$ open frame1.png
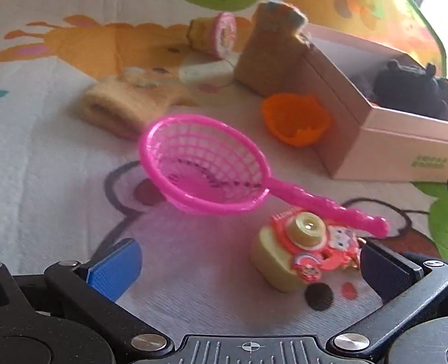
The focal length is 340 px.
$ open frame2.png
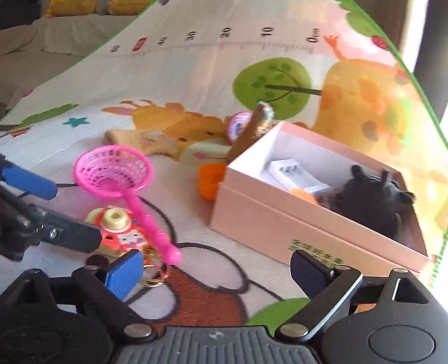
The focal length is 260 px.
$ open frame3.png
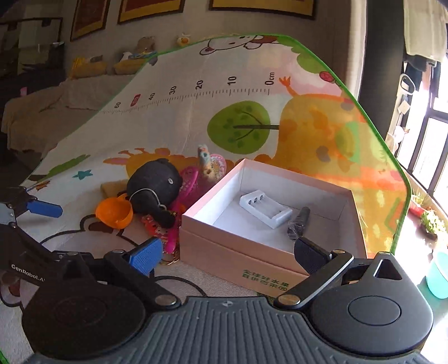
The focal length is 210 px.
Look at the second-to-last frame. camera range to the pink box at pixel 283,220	8 inches
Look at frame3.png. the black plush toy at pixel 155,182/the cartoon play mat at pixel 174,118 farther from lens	the cartoon play mat
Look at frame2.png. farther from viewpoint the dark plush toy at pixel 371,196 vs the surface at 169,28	the surface at 169,28
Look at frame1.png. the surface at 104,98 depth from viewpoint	9 inches
